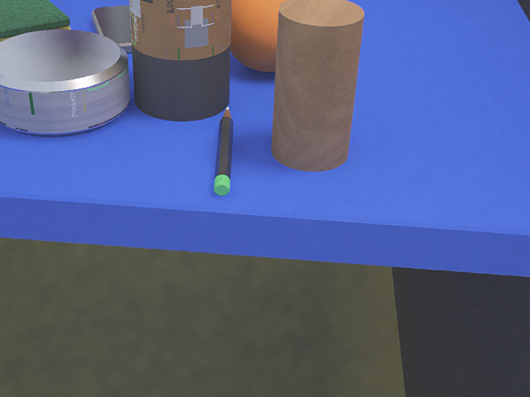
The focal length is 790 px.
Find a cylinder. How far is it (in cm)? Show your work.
Position in the image: (315, 82)
Edges: (275, 83), (355, 87)
Size in the image = √((355 − 275)² + (87 − 83)²) = 80 px
True size ≈ 4.3 cm
Depth = focal length × true size ÷ size in the image = 790 × 4.3 ÷ 80 = 42.5 cm
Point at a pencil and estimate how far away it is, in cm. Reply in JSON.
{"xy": [224, 155], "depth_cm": 43.1}
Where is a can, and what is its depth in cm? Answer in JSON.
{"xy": [61, 83], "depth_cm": 43.7}
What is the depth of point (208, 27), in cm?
45.0
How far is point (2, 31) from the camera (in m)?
0.495
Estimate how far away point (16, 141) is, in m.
0.450
